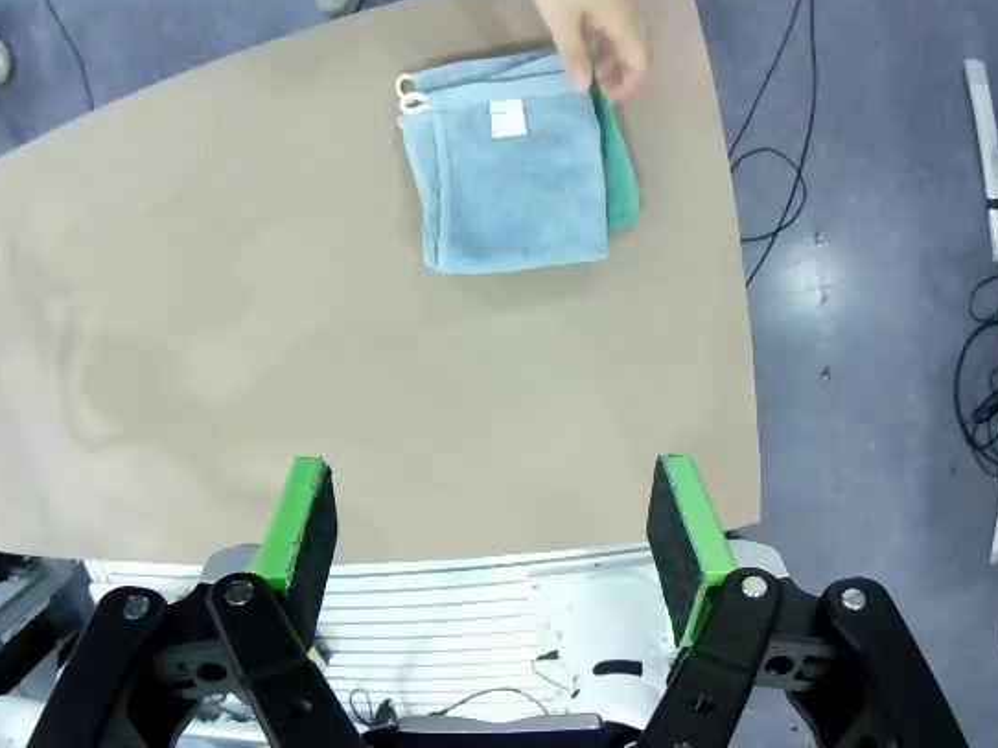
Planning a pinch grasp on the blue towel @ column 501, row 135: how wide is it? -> 17.3 cm.
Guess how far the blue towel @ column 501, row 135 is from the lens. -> 59.9 cm.
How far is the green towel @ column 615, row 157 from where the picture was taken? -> 58.3 cm.
